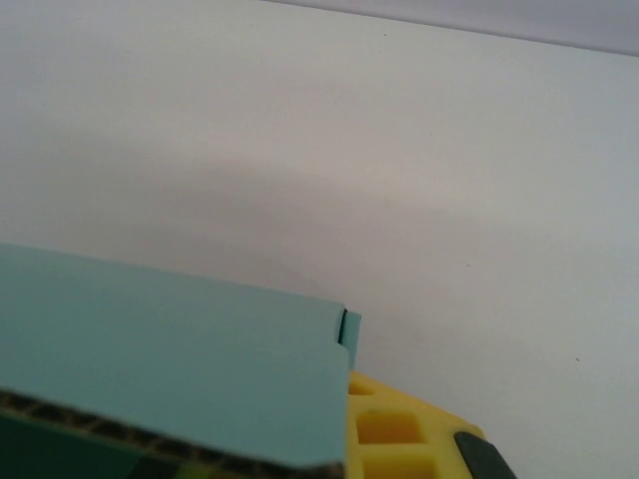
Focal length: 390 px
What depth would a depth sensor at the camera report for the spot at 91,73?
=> I'd say 31.5cm.
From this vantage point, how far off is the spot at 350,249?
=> Depth: 21.0cm.
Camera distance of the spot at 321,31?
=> 36.1cm from the camera.
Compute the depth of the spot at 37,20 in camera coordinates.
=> Around 36.9cm.
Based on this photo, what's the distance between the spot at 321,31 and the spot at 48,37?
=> Best guess: 24.9cm.
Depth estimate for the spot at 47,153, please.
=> It's 25.6cm away.
